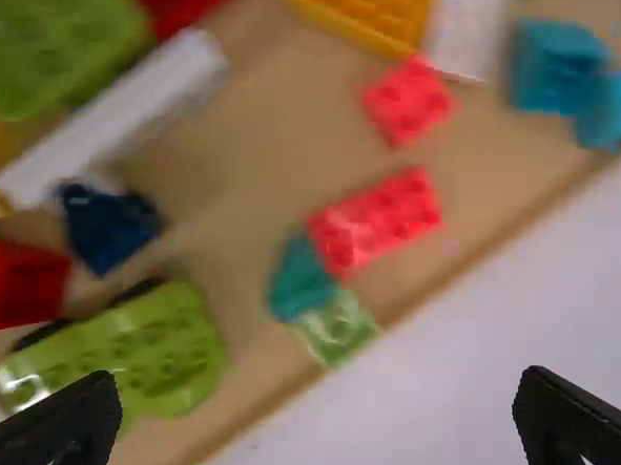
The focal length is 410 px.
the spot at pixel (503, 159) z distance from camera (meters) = 0.21
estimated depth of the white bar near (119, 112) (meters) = 0.16
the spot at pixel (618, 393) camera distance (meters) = 0.23
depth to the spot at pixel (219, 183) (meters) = 0.21
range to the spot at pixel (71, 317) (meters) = 0.21
